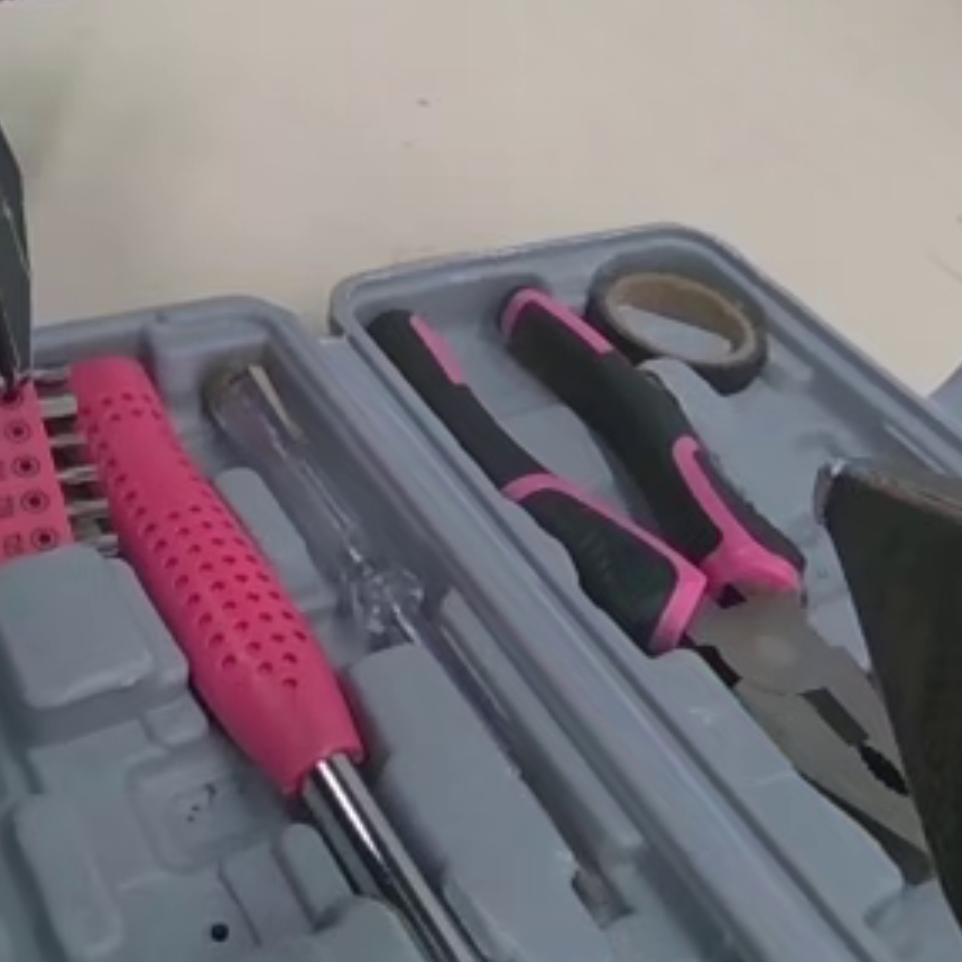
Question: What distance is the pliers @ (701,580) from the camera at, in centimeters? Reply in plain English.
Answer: The pliers @ (701,580) sits 24.4 cm from the camera.

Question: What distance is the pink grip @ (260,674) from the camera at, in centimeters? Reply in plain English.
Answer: The pink grip @ (260,674) sits 21.2 cm from the camera.

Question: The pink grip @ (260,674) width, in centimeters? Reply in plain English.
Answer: The real-world width of the pink grip @ (260,674) is close to 2.0 cm.

